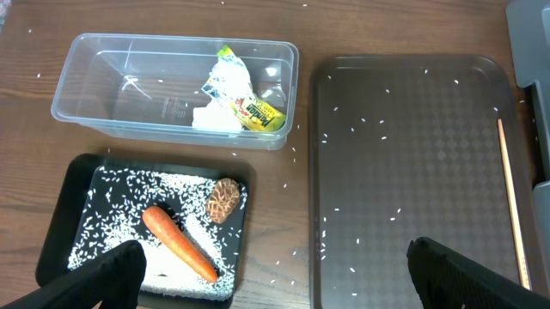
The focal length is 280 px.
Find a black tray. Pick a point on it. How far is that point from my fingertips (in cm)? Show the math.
Where the fingertips would meet: at (274, 253), depth ≈ 9.5 cm
Black tray: at (423, 172), depth ≈ 40.0 cm
Ahead = object depth - fingertip depth = 40.0 - 9.5 = 30.5 cm
Right of the fingertips ≈ 21.1 cm
Down from the fingertips ≈ -0.8 cm
Straight-line distance = sqrt(ahead^2 + right^2 + down^2) = sqrt(30.5^2 + 21.1^2 + (-0.8)^2) = 37.1 cm
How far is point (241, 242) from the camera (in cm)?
39.0
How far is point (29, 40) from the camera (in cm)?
51.2
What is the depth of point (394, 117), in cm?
42.3
